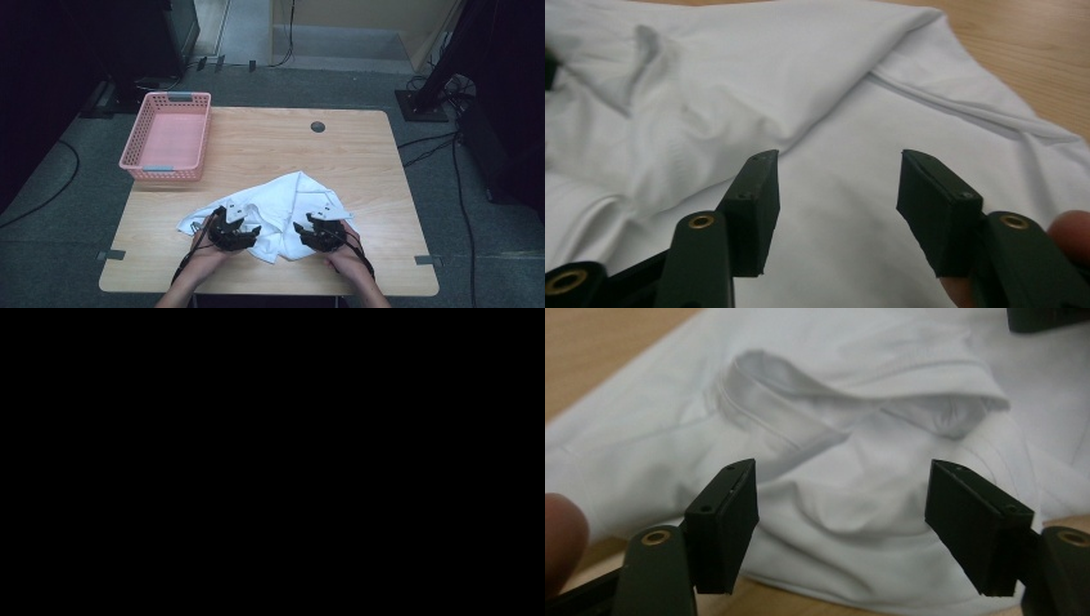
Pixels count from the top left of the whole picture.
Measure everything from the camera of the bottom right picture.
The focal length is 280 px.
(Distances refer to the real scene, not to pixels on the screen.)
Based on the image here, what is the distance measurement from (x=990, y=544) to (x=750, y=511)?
0.066 metres

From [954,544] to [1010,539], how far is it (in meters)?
0.020

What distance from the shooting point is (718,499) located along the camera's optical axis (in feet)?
0.230

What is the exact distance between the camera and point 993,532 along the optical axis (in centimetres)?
6.8

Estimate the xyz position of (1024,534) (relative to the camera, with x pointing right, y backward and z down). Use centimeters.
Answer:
(4.9, -6.6, 1.7)

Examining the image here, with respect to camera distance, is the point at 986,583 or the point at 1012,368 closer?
the point at 986,583

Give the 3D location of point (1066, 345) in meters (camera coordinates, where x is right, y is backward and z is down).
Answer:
(0.165, -0.186, -0.078)

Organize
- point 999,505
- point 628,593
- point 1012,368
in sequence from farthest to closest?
point 1012,368 > point 999,505 > point 628,593

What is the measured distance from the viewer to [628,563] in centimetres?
5.4

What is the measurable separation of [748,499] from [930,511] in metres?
0.062

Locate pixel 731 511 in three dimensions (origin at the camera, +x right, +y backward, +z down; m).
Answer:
(-0.022, -0.072, 0.013)

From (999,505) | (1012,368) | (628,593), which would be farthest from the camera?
(1012,368)

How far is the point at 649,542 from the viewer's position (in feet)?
0.199

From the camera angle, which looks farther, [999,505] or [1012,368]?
[1012,368]

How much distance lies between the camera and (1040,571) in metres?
0.061

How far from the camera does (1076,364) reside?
0.592 ft

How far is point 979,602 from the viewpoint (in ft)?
0.389

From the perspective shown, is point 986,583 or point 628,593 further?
point 986,583

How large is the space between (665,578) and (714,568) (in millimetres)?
18

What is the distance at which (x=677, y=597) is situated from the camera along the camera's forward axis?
47mm

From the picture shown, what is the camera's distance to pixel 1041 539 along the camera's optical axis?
0.062 metres

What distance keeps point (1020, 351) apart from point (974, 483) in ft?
0.535
